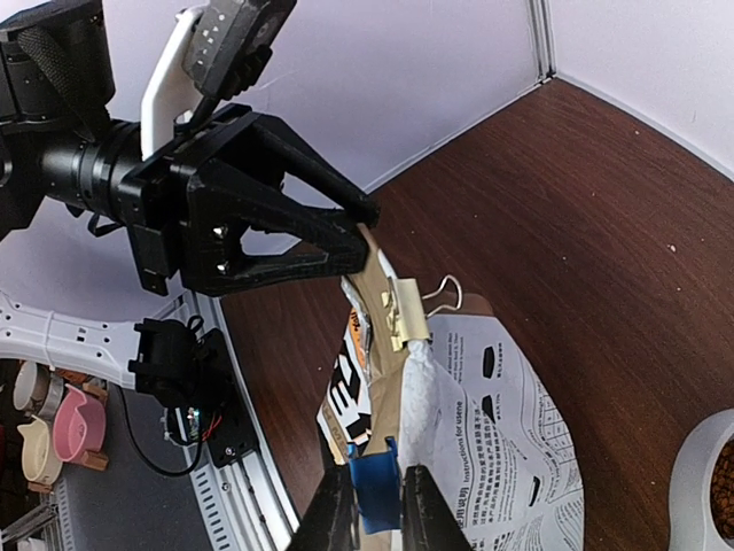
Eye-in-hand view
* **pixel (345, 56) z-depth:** 483 mm.
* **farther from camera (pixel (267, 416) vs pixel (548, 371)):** Pixel (267, 416).
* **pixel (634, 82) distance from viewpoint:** 474 mm.
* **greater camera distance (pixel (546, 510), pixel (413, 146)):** Pixel (413, 146).
